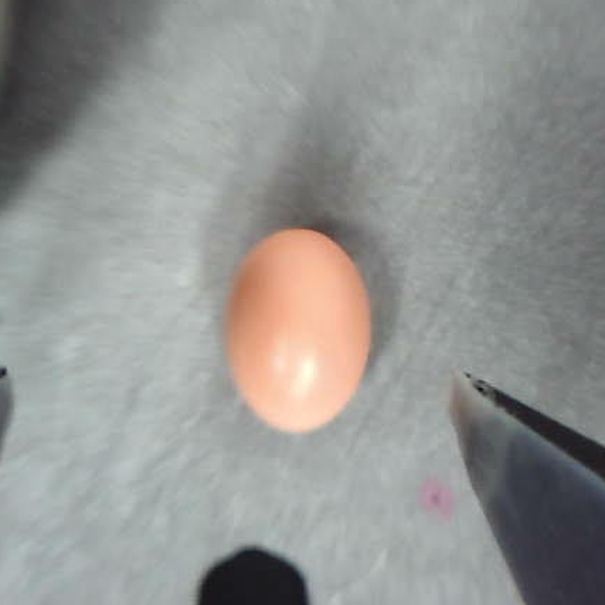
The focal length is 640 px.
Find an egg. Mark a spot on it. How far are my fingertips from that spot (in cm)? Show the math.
Where the fingertips would meet: at (244, 386), depth ≈ 13.4 cm
Egg: at (298, 328), depth ≈ 17.6 cm
Forward = object depth - fingertip depth = 17.6 - 13.4 = 4.2 cm
Right of the fingertips ≈ 1.5 cm
Down from the fingertips ≈ -0.8 cm
Total distance = √(forward² + right² + down²) = √(4.2² + 1.5² + (-0.8)²) = 4.5 cm
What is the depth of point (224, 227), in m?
0.22
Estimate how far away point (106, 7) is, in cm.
23.6
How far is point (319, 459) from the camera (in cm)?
20.6
